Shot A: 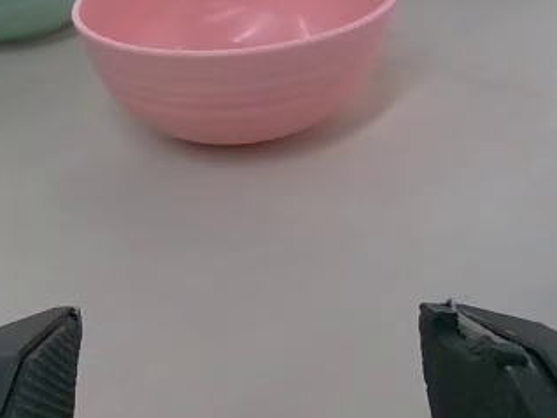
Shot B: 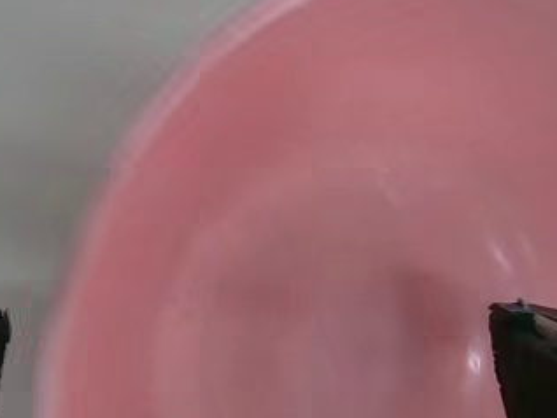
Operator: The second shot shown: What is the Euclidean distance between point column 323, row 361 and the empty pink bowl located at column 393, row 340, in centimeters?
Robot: Roughly 1.6 cm.
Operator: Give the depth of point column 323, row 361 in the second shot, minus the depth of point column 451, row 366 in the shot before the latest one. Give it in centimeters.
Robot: 4.3 cm.
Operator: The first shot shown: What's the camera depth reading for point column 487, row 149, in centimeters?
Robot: Roughly 28.4 cm.
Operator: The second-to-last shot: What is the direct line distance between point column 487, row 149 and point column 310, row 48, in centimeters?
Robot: Roughly 8.8 cm.
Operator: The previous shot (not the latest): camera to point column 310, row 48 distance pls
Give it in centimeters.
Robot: Roughly 24.2 cm.
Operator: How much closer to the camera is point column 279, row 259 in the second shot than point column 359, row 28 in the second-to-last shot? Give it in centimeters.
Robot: 11.8 cm.
